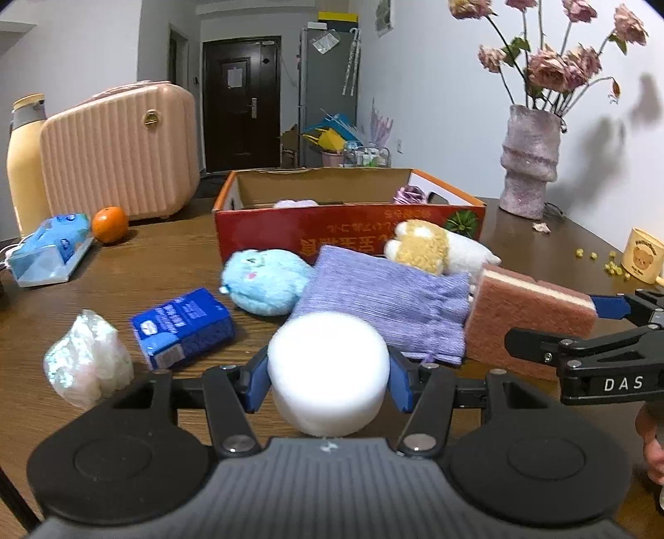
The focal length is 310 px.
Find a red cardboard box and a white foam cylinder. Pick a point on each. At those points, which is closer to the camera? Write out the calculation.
Red cardboard box: pixel (349, 232), depth ~ 34.0 cm
White foam cylinder: pixel (328, 369), depth ~ 12.1 cm
Comparison: 12.1 < 34.0
Closer to the camera: white foam cylinder
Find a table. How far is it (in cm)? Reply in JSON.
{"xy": [166, 265], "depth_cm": 34.9}
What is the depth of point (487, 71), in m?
0.874
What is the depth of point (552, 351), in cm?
13.6
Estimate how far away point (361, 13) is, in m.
2.167
